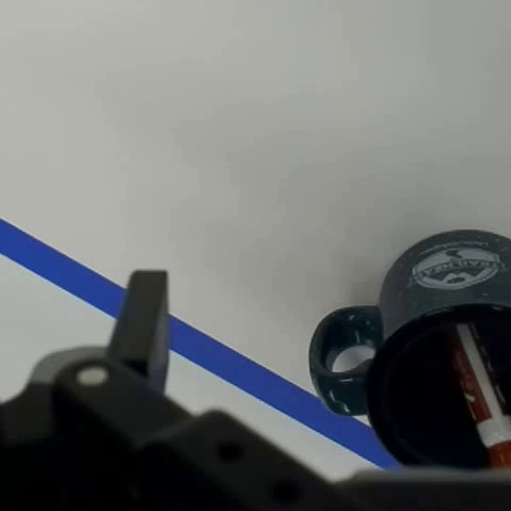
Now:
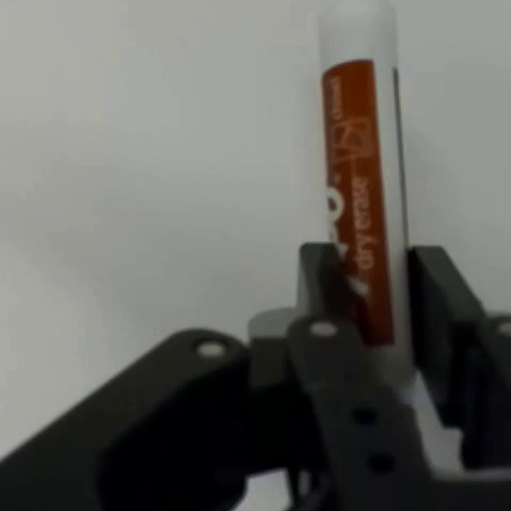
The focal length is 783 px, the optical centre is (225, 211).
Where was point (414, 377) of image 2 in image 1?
on the gripper
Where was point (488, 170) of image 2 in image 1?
out of view
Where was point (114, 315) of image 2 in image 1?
[116, 132]
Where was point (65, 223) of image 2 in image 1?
[75, 75]
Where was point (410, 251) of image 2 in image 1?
on the gripper
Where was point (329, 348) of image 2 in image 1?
on the gripper
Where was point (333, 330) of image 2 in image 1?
on the gripper
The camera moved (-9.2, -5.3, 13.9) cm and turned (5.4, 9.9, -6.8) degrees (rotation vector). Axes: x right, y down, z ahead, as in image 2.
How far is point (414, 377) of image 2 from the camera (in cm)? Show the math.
Match in image 1: it moves with the camera, so can't triangulate
Depth ≈ 15.4 cm
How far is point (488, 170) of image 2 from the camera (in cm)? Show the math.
Match in image 1: out of view, so can't triangulate
Depth ≈ 26.0 cm
